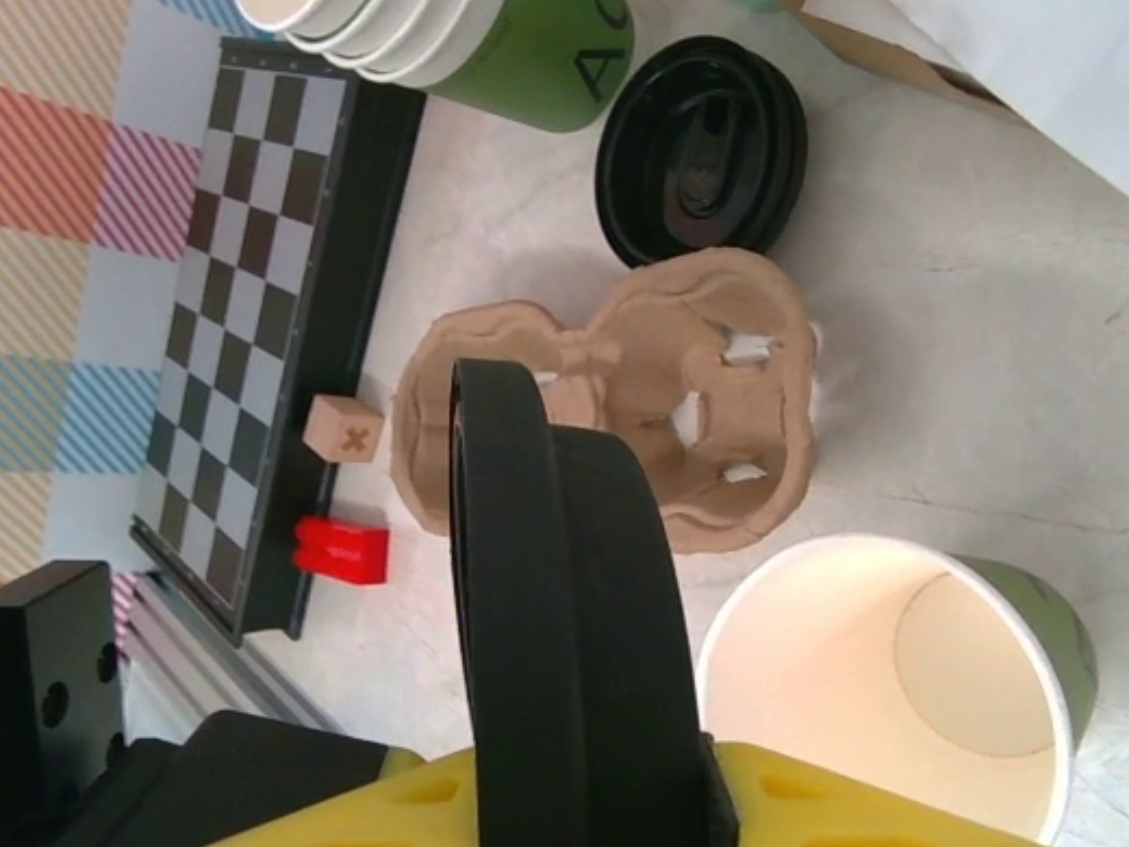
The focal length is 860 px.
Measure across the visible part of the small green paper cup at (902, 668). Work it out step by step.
True size ≈ 8.1 cm
Opposite edges: (718, 610), (1072, 723)
Size in the image = sqrt((1072 - 718)^2 + (723 - 610)^2) = 372 px
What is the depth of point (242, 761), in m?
0.123
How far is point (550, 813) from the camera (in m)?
0.067
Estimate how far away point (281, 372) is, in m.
0.497
